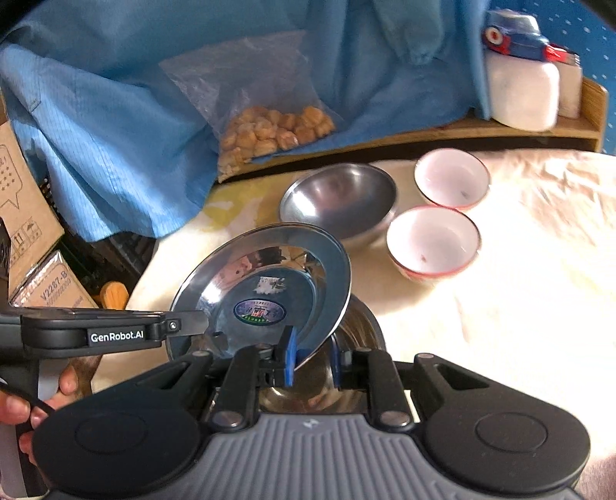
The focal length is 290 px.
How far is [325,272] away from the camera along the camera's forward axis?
0.613 ft

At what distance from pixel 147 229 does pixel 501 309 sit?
0.426 meters

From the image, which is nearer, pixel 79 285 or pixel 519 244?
pixel 519 244

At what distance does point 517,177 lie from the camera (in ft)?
0.925

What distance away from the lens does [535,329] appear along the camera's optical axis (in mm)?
183

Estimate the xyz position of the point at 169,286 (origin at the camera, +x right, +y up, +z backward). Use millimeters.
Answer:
(-191, -28, -347)

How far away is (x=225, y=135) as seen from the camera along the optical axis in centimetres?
37.6

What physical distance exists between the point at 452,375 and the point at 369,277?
20.4 centimetres

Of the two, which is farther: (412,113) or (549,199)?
(412,113)

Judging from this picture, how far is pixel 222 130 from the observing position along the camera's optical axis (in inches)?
15.04

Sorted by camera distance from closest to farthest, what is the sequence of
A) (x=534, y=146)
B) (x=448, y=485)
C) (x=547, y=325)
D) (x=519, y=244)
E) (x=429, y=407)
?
(x=448, y=485) < (x=429, y=407) < (x=547, y=325) < (x=519, y=244) < (x=534, y=146)

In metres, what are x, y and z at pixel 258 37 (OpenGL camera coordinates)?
(-0.078, 0.332, -0.309)

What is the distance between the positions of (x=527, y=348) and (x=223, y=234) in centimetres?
38.3

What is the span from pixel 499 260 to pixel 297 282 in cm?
19.7

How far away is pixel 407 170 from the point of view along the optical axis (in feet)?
1.073

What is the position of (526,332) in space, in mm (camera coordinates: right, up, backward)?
(183, -57, -186)

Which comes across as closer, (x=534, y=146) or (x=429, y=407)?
(x=429, y=407)

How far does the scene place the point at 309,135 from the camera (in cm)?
35.6

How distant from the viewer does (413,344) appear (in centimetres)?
22.0

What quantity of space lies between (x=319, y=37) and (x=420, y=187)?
0.255 meters

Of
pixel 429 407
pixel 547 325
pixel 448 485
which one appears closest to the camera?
pixel 448 485

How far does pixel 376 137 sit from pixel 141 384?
1.177 feet

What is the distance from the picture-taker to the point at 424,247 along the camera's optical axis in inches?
10.63
